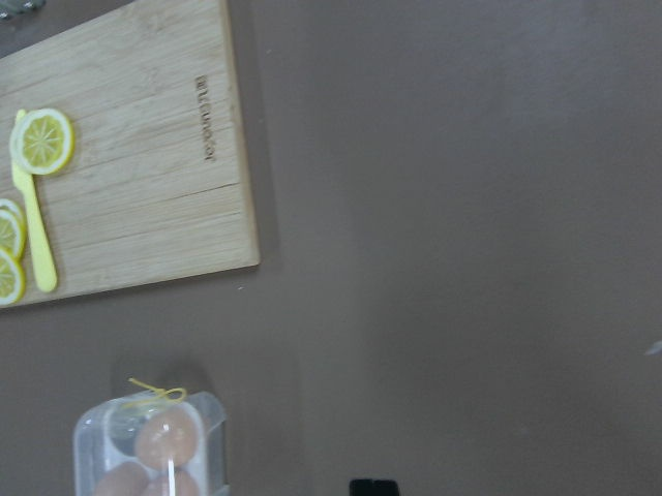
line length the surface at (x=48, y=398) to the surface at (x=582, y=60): 53 cm
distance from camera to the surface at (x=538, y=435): 31 cm
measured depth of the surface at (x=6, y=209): 44 cm
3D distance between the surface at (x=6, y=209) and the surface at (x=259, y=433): 31 cm
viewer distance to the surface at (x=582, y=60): 30 cm
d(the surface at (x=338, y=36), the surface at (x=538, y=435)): 31 cm
